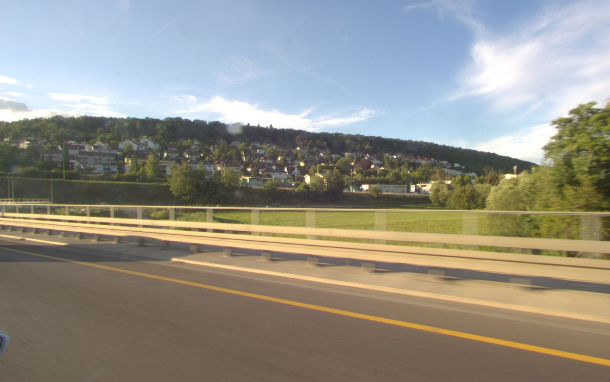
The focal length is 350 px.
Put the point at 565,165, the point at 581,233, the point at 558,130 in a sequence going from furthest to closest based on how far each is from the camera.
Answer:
the point at 558,130 → the point at 565,165 → the point at 581,233

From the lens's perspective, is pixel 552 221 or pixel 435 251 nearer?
pixel 435 251

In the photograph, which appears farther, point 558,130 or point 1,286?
point 558,130

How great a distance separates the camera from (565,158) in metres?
33.2

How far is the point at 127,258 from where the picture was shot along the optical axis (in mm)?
9488

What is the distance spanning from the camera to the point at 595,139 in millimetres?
34685

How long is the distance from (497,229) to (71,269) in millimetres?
47613

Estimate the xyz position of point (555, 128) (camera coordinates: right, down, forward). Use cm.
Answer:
(2927, -700, 3968)

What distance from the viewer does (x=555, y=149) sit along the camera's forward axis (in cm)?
3670

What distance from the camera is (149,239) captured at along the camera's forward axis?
497 inches

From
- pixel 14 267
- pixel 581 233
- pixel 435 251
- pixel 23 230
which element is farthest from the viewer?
pixel 581 233

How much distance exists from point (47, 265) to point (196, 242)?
335 centimetres

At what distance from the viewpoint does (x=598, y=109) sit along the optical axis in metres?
34.6

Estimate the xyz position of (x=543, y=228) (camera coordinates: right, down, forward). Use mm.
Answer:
(23917, 3589, 33913)

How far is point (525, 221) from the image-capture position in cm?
3731

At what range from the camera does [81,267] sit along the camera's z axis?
27.1 ft

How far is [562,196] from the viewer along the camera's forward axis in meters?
35.0

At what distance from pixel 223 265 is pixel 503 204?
4319 cm

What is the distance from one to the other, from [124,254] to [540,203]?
36503 mm

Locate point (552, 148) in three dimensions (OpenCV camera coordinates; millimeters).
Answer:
(26917, -4426, 36927)

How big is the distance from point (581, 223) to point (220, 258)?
124 ft

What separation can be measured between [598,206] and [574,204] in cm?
523
